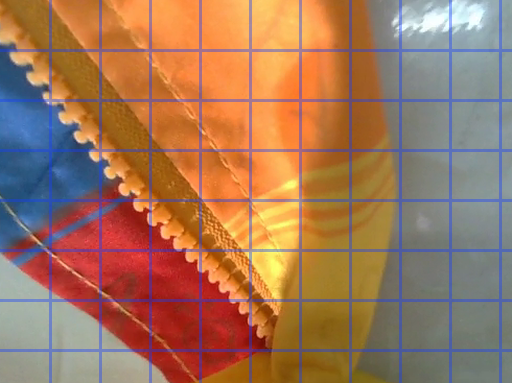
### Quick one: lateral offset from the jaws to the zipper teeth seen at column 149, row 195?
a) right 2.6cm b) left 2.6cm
b

